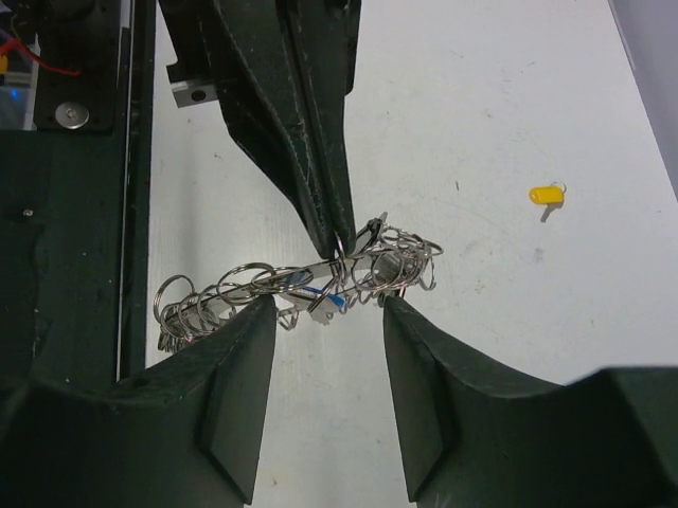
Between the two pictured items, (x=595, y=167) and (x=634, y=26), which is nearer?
(x=595, y=167)

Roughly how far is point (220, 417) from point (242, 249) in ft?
1.157

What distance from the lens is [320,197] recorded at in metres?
0.141

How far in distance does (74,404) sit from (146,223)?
40.6 centimetres

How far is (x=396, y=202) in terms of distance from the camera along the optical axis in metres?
0.478

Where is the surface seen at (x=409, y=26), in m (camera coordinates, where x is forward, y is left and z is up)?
(0.566, -0.099, 0.309)

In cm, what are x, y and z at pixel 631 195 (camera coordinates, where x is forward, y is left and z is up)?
(56.9, -40.7, 7.9)

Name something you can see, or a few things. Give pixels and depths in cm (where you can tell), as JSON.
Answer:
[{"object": "blue key", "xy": [331, 301]}, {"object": "yellow key", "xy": [546, 195], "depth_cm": 53.2}, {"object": "keyring", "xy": [274, 284]}]

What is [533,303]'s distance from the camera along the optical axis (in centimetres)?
48.2

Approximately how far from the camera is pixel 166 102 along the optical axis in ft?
1.481

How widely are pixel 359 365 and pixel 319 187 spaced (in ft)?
1.002

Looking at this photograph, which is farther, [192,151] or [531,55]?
[531,55]

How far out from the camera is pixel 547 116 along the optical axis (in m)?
0.576

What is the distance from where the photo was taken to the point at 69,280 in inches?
14.68

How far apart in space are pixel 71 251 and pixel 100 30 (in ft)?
0.713

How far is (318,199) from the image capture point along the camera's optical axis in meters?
0.140

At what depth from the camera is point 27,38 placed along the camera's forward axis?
409 mm

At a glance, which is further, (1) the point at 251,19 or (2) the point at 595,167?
(2) the point at 595,167
